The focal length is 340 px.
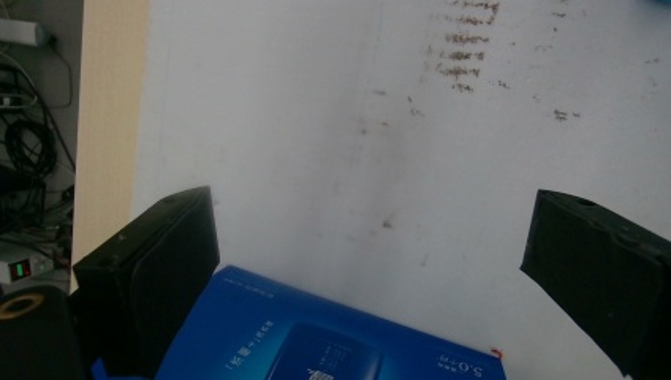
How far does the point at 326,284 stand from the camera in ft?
0.979

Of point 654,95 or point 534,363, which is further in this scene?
point 534,363

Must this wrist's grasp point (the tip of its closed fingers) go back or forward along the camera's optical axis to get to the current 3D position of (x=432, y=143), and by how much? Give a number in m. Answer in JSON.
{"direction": "forward", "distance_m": 0.144}

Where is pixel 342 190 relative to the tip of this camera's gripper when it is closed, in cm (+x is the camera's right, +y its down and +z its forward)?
(-0.4, -0.7, 16.8)

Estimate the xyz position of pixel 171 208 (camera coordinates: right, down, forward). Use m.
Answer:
(-0.039, 0.004, 0.081)

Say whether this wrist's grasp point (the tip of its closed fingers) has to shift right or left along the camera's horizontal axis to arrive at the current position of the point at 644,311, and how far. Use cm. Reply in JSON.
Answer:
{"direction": "right", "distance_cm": 4.4}

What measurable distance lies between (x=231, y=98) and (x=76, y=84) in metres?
1.178

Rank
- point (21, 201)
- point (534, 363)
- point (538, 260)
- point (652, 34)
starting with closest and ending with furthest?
1. point (538, 260)
2. point (652, 34)
3. point (534, 363)
4. point (21, 201)

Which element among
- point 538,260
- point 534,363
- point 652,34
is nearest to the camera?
point 538,260

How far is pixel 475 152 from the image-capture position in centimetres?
25.2

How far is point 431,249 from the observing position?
27.1cm

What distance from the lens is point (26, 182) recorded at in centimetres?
121.4

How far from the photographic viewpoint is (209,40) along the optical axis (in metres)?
0.288

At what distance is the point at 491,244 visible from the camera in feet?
0.853

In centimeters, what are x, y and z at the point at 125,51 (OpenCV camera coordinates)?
(-20.2, -13.3, 32.7)

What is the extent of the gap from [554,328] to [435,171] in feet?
0.490

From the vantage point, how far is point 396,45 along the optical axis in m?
0.252

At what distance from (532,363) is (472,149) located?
0.574 ft

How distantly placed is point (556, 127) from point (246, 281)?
26.7 centimetres

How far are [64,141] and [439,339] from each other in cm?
141.1

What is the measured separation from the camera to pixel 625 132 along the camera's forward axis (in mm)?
227

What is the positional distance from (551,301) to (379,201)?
14.9 centimetres

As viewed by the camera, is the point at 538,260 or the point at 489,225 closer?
the point at 538,260

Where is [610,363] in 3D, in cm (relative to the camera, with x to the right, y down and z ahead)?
(20.4, 12.9, 25.4)

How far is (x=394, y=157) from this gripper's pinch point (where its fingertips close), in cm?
16.1

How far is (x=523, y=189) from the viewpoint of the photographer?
9.77 inches

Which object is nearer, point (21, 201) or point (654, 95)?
point (654, 95)
